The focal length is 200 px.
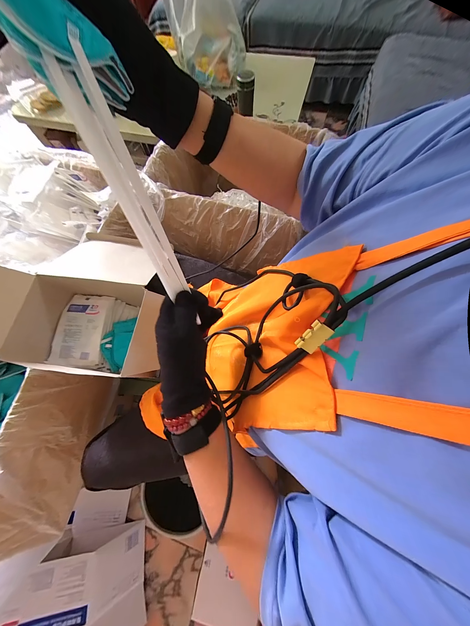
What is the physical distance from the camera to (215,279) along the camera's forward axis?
513 millimetres

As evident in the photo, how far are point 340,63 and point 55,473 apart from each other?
2532mm

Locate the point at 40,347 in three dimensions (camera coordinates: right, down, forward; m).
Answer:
(-0.463, 0.083, 0.483)

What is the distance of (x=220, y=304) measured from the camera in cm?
44.9

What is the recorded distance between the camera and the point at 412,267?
5.52 inches

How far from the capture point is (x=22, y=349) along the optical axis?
0.45 m

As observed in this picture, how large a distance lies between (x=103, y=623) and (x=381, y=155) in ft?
4.24

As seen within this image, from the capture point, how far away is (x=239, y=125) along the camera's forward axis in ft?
0.86

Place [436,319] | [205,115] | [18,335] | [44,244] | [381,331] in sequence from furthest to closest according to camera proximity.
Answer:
[44,244], [18,335], [205,115], [381,331], [436,319]

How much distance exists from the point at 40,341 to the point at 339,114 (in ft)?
7.38

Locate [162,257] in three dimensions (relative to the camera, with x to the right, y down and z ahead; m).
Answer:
(-0.085, -0.064, 0.235)

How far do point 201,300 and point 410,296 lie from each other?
20.5 centimetres

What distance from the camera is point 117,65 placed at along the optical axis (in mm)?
182

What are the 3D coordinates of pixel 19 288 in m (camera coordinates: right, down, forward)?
(-0.464, -0.052, 0.436)

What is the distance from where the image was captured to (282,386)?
21.8 cm

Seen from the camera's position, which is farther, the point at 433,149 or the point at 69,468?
the point at 69,468

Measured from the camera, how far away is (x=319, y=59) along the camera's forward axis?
1326 mm

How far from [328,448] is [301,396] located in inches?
1.74

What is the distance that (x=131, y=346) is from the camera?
0.40m

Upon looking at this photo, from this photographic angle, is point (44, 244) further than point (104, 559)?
No

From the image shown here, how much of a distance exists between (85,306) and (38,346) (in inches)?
5.14

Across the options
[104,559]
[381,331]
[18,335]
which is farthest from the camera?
[104,559]

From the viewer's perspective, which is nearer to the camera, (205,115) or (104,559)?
(205,115)
